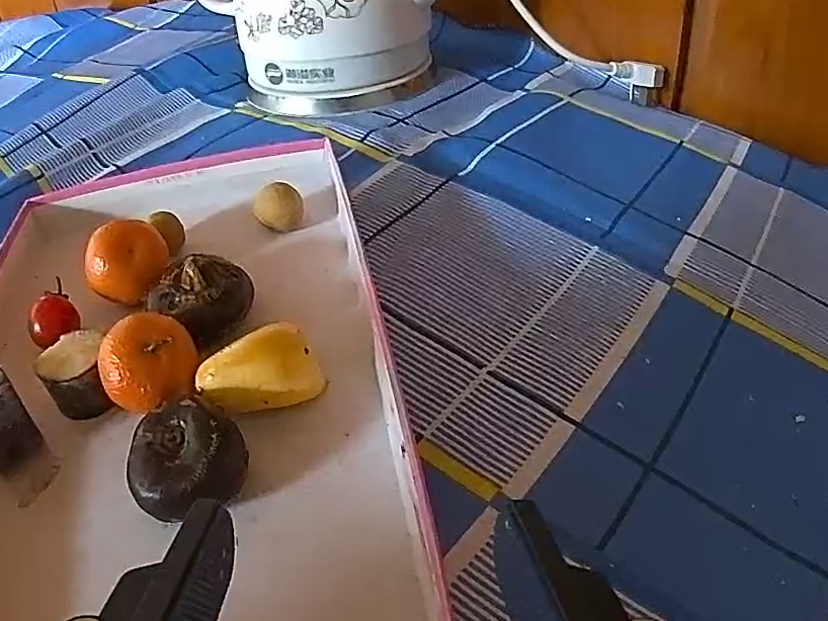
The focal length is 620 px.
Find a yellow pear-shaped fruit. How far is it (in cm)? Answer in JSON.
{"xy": [263, 382], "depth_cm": 22.0}
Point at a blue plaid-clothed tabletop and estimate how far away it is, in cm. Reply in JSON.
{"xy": [730, 348], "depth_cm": 25.1}
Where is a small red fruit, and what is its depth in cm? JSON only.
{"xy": [52, 318], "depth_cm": 25.9}
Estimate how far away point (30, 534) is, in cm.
20.3
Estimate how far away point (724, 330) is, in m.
0.259
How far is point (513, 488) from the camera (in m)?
0.212
